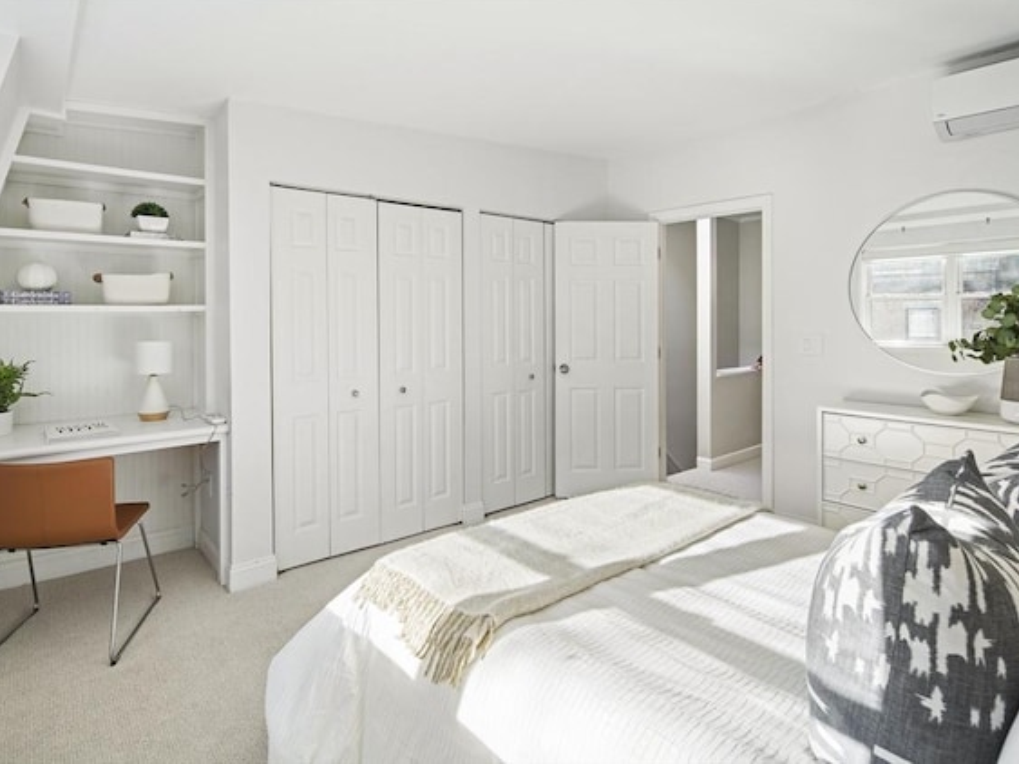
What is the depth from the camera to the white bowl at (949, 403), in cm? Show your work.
Edge pixels: (920, 396), (976, 404)
Physical span across the line of sight ≈ 25.7 cm
Span in pixels = √((976 − 920)² + (404 − 396)²) = 57 px
Focal length ≈ 620 px
Depth = focal length × physical span / span in pixels = 620 × 25.7 / 57 = 279.5 cm
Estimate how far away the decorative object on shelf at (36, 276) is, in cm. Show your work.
Edge pixels: (16, 276), (57, 276)
Physical span across the line of sight ≈ 20.2 cm
Span in pixels = 57 − 16 = 41 px
Depth = focal length × physical span / span in pixels = 620 × 20.2 / 41 = 305.5 cm
